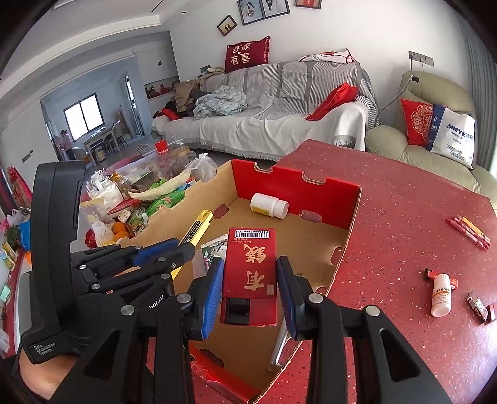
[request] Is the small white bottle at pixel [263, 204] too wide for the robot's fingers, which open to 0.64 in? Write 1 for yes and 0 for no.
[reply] 1
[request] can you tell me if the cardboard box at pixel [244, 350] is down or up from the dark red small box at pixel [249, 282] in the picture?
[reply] down
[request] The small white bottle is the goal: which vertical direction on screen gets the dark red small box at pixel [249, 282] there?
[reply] up
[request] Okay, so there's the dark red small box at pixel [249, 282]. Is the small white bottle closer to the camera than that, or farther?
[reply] farther
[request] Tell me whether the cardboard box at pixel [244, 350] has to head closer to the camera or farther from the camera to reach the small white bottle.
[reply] farther
